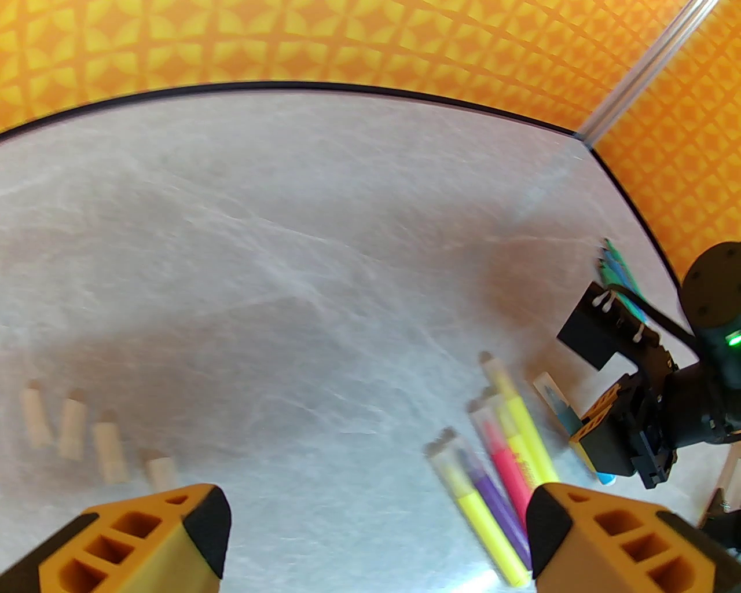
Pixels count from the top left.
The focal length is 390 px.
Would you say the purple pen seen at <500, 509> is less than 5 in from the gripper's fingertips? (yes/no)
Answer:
no
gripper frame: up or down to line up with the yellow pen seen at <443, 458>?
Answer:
down
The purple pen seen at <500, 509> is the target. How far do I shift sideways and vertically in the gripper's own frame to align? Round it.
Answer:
right: 10 cm, down: 15 cm
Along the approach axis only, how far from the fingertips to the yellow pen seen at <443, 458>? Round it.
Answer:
11 cm
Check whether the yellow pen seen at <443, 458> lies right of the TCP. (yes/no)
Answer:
yes
